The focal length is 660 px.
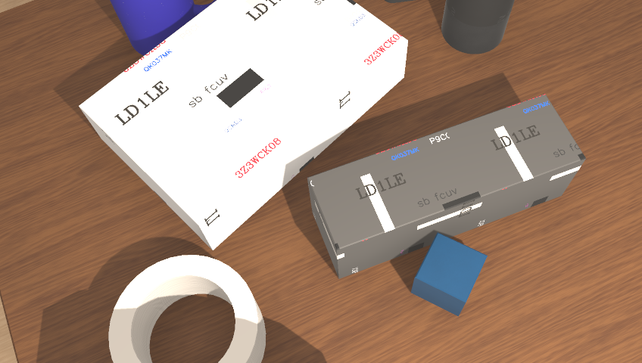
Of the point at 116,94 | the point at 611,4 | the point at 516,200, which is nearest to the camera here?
the point at 516,200

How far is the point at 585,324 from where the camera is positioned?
1.680 feet

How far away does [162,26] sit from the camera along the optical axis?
60.4 cm

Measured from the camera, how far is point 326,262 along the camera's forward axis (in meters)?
0.545

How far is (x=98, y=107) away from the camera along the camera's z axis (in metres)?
0.555

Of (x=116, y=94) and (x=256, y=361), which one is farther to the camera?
(x=116, y=94)

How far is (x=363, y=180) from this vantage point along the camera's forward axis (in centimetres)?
50.0

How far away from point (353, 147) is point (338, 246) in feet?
0.456

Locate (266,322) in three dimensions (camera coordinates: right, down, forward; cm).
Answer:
(-4.3, 11.2, 52.5)

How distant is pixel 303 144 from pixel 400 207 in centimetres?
10.8

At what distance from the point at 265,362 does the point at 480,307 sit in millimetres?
174

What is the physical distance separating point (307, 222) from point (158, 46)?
0.202 metres

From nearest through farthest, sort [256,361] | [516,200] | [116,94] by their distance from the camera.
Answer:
[256,361] → [516,200] → [116,94]

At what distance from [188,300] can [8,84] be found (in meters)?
0.291

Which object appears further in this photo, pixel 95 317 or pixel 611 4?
pixel 611 4

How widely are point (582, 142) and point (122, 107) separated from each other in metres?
0.398

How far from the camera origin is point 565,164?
0.497 metres

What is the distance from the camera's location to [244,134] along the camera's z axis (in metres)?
0.536

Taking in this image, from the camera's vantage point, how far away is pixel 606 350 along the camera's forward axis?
50.3 cm

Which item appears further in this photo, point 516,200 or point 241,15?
point 241,15

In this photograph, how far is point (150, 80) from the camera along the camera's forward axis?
565 mm

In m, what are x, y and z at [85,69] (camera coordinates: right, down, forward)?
(-0.228, -0.108, 0.643)

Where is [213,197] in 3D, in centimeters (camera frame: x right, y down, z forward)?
(-8.3, 1.2, 51.3)
